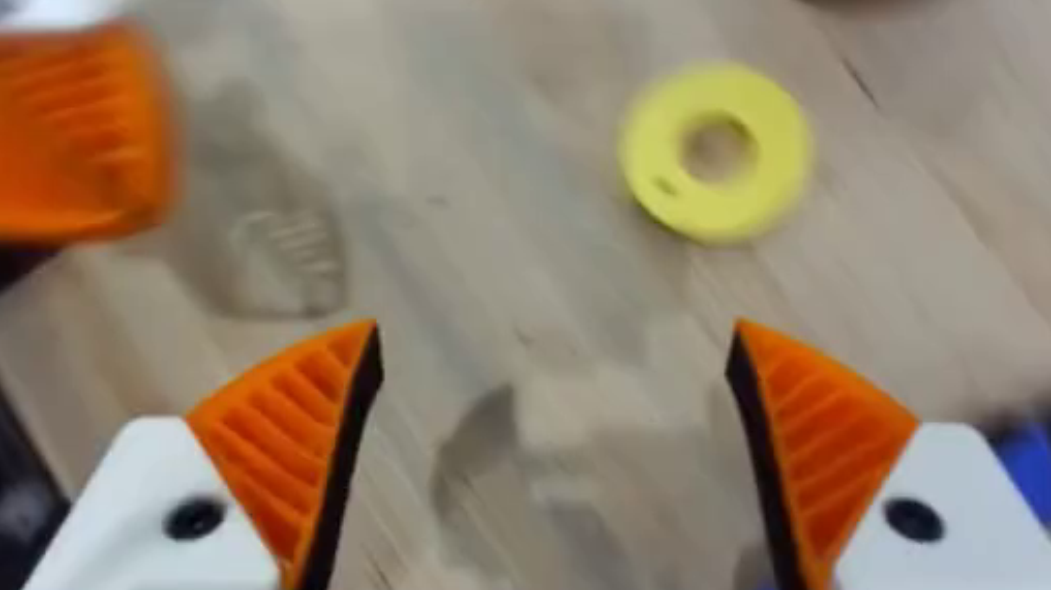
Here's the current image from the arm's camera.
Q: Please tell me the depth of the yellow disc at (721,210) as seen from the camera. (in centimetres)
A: 36.5 cm
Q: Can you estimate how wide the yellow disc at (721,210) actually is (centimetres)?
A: 9.0 cm
